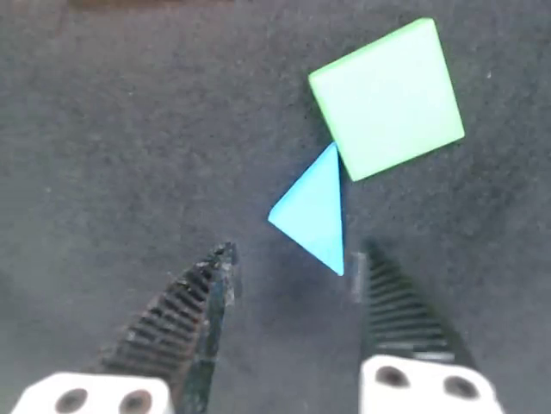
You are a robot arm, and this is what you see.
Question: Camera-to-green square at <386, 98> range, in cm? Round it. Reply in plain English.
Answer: I'd estimate 11 cm.

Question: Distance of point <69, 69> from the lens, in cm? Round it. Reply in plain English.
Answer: It's 12 cm away.

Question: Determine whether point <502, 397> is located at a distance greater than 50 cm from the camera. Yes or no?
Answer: no

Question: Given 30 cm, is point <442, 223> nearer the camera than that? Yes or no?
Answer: yes

